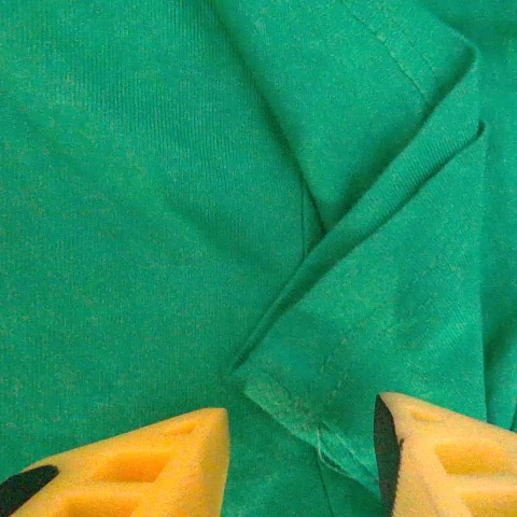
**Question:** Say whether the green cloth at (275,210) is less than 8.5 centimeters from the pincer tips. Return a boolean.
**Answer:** true

